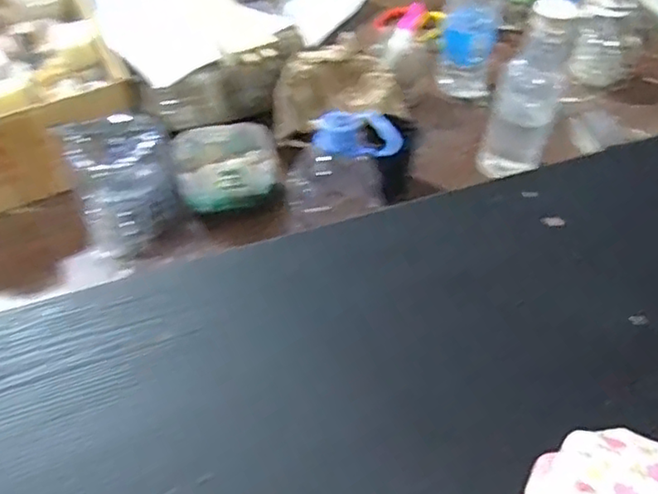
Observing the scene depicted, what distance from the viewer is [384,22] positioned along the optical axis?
0.890 m

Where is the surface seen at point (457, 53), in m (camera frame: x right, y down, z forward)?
(0.165, -0.248, 0.787)

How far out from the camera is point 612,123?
0.771 m

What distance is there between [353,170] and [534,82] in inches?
8.33

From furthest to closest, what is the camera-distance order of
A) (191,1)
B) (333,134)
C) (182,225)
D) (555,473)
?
(191,1)
(182,225)
(333,134)
(555,473)

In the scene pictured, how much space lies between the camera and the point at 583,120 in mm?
762

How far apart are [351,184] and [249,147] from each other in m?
0.117

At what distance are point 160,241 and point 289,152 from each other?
0.659ft

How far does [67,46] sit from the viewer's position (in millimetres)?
680

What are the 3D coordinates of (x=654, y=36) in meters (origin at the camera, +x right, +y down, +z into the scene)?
(0.483, -0.312, 0.910)

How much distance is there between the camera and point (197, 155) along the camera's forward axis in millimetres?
658

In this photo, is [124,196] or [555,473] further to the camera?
[124,196]

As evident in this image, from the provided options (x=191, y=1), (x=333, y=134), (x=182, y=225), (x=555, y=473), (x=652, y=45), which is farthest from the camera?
(x=652, y=45)

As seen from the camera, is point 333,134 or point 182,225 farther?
point 182,225

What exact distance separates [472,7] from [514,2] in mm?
140

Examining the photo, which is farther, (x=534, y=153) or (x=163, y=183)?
(x=534, y=153)

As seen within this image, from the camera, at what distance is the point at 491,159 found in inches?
28.23

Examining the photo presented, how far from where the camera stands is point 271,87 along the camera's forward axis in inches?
28.33

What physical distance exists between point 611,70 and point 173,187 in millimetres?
586

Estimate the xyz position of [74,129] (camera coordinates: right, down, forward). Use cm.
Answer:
(-24.8, -11.5, 59.9)

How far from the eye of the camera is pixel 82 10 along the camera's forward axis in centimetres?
71.9

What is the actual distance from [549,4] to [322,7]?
1.460ft

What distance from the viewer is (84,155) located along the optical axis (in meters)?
0.572
